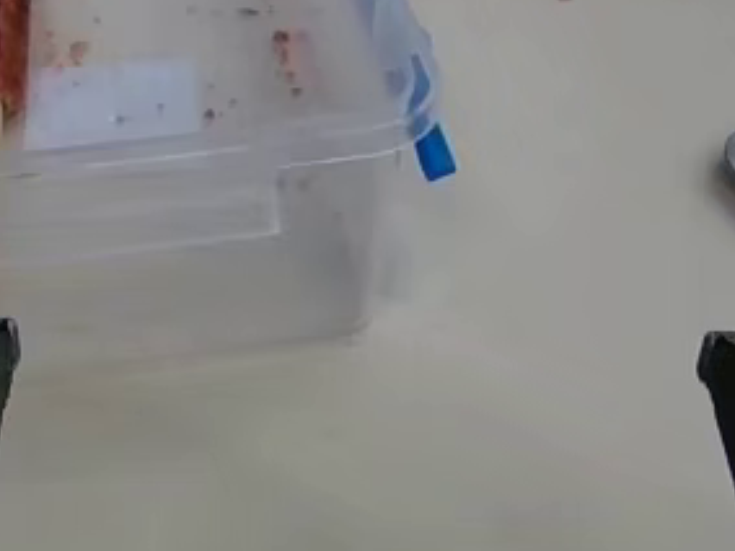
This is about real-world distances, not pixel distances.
Pixel x=120, y=376 and pixel x=187, y=345 sit about 1.6 cm from each other.
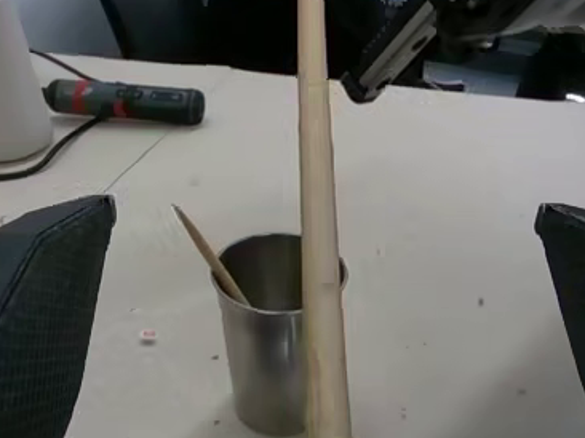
Pixel x=0, y=354 and pixel x=32, y=253 sit about 1.3 cm from each other.
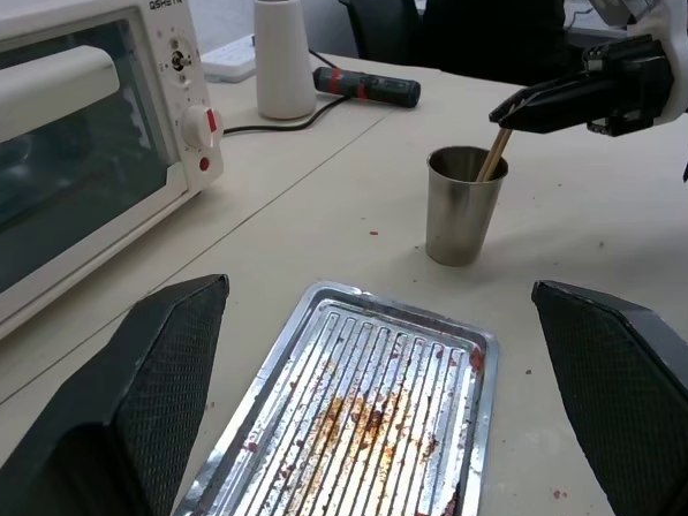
Pixel x=104, y=5 and pixel x=221, y=264 sit about 19.5 cm from each other.
